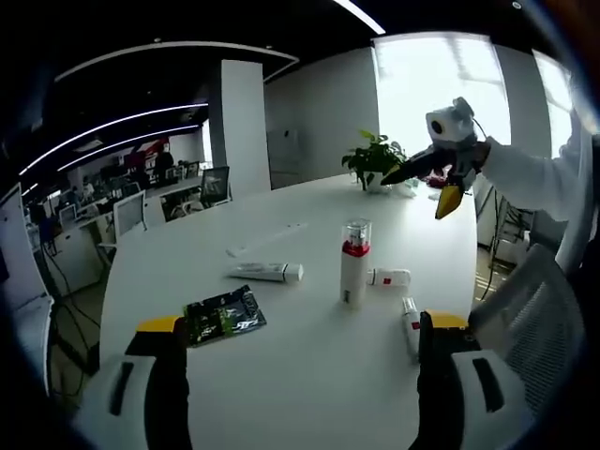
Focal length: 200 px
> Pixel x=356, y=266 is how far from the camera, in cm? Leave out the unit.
30.0
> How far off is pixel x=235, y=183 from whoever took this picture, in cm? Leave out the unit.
281.2
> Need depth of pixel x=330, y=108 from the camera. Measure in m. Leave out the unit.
2.659
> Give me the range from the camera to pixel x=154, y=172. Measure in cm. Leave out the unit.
324.8
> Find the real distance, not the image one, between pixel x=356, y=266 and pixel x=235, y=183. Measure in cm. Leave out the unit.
283.0
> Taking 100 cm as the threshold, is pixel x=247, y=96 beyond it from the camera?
Yep
